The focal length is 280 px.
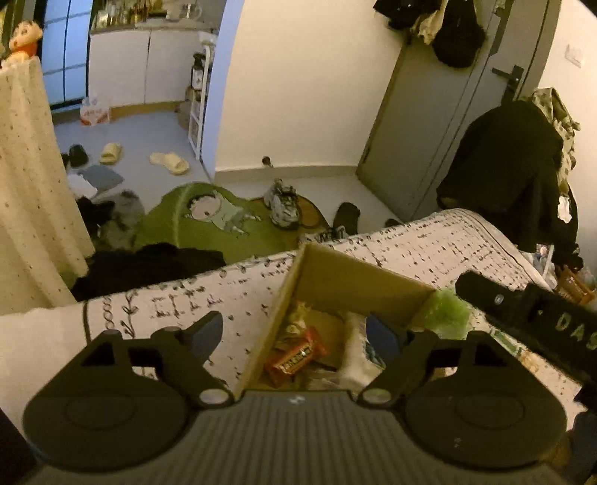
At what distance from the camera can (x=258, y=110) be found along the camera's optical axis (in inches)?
44.94

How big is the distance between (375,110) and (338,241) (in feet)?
4.400

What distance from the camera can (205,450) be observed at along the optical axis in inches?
1.61

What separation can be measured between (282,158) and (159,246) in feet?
2.710

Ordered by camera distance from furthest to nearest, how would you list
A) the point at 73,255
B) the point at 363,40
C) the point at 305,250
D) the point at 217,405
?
the point at 363,40 → the point at 73,255 → the point at 305,250 → the point at 217,405

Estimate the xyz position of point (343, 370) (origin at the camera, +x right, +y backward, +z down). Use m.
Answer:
(0.041, -0.219, 0.103)

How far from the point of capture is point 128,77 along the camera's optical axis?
60.63 inches

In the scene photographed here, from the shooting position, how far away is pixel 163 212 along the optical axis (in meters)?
1.045

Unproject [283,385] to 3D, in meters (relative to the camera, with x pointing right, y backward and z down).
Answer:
(-0.013, -0.250, 0.134)

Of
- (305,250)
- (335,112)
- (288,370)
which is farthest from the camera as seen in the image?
(335,112)

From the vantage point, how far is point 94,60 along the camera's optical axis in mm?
1291

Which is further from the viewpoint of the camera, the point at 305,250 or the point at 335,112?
the point at 335,112

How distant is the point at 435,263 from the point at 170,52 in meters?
2.256

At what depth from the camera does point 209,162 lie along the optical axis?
1.281 metres

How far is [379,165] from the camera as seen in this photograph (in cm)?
155.8

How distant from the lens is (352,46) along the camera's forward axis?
107.3cm

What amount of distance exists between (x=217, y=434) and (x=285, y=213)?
1091 mm

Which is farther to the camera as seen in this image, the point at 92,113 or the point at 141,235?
the point at 92,113

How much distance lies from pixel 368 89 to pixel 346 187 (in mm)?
591

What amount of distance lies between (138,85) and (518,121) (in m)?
2.345

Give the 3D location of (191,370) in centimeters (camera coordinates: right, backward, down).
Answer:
(-2.9, -6.9, 3.4)

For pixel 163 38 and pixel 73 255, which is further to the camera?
pixel 163 38

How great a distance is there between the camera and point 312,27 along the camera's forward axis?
930mm
